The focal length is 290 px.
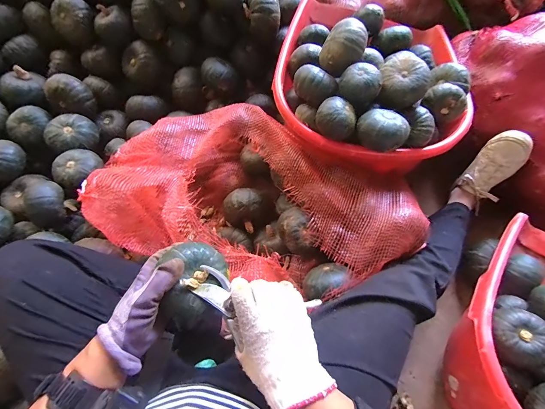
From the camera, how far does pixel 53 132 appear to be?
69.4cm

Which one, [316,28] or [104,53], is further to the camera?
[104,53]

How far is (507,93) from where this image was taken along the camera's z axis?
0.643 m

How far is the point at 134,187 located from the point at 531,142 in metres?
0.810

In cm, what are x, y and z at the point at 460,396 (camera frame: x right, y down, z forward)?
(38.5, 39.4, 58.9)

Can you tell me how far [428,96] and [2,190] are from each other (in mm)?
1022

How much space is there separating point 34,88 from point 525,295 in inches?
48.40

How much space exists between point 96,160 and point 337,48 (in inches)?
24.10

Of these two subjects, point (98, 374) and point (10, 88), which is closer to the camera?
point (98, 374)

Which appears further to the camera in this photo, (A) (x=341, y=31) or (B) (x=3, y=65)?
(B) (x=3, y=65)

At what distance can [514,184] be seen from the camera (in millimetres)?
663

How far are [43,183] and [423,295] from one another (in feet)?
2.704

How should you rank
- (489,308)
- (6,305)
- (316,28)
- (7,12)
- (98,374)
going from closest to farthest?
1. (98,374)
2. (6,305)
3. (489,308)
4. (316,28)
5. (7,12)

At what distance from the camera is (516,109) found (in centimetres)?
63.7

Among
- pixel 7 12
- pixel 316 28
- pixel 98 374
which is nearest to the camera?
pixel 98 374

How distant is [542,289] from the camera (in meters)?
0.531

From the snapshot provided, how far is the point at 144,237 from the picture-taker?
63.9cm

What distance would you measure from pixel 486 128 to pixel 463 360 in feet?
1.717

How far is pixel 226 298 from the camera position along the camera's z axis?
0.374 meters

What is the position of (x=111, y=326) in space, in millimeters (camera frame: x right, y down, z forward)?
(-186, 141, 332)

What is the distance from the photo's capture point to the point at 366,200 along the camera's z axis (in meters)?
0.593

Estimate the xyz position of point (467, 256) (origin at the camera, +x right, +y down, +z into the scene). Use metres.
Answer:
(0.472, 0.126, 0.698)

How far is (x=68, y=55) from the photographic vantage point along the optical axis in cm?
80.4
